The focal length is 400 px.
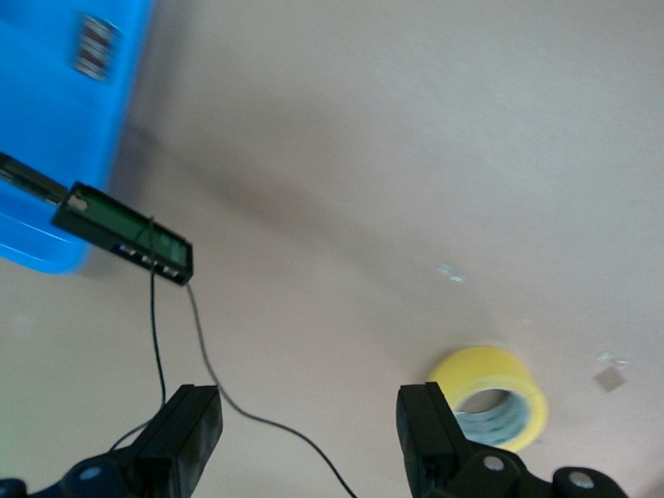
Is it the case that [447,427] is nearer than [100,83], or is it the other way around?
[447,427]

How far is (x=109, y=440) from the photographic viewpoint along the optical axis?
1.637 feet

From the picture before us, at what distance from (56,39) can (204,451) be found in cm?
36.9

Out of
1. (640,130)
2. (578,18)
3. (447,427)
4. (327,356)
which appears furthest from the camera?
(327,356)

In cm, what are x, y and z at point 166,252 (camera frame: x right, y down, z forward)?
(-12.0, -0.1, 28.5)

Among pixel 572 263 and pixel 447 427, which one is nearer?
pixel 447 427

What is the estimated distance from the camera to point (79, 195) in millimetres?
255

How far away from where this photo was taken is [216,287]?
0.415 meters

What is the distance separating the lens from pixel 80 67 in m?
0.316

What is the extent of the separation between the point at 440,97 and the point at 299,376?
31.9cm

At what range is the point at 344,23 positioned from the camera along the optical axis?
0.322m

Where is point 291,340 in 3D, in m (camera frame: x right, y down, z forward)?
(-0.048, 0.094, 0.434)

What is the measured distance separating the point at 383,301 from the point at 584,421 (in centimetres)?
28.0

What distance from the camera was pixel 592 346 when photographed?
42.0cm

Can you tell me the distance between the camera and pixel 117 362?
45.5 centimetres

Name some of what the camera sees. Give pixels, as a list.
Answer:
- yellow translucent tape roll [490,392]

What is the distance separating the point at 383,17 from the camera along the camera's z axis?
320mm

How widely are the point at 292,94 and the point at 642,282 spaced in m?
0.380
